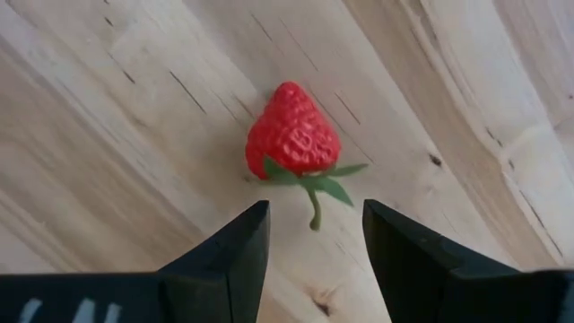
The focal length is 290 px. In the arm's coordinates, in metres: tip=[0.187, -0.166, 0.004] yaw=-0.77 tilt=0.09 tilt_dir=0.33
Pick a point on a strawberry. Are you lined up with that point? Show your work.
Strawberry: pixel (293, 144)
Spot straight below the gripper: (315, 192)
Error right in the picture ≈ -0.010 m
Error up in the picture ≈ 0.026 m
Picture right, in the arm's axes = (cos(yaw), sin(yaw)) = (cos(-0.77), sin(-0.77)) = (0.718, -0.696)
Picture up, in the arm's axes = (-sin(yaw), cos(yaw)) = (0.696, 0.718)
Move = error right × picture right + error up × picture up = -0.010 × (0.718, -0.696) + 0.026 × (0.696, 0.718) = (0.011, 0.026) m
New position = tip + move = (0.187, -0.166) + (0.011, 0.026) = (0.198, -0.140) m
Length of the move = √(0.011² + 0.026²) = 0.028 m
Lined up (within 0.02 m)? 0.028 ≥ 0.02, so no
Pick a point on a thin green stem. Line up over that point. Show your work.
Thin green stem: pixel (316, 222)
Spot straight below the gripper: (315, 192)
Error right in the picture ≈ 0.001 m
Error up in the picture ≈ -0.016 m
Picture right, in the arm's axes = (cos(yaw), sin(yaw)) = (cos(-0.77), sin(-0.77)) = (0.718, -0.696)
Picture up, in the arm's axes = (-sin(yaw), cos(yaw)) = (0.696, 0.718)
Move = error right × picture right + error up × picture up = 0.001 × (0.718, -0.696) + (-0.016) × (0.696, 0.718) = (-0.010, -0.012) m
New position = tip + move = (0.187, -0.166) + (-0.010, -0.012) = (0.177, -0.178) m
Length of the move = √((-0.010)² + (-0.012)²) = 0.016 m
Lined up before moving (within 0.02 m)? 0.016 < 0.02, so yes
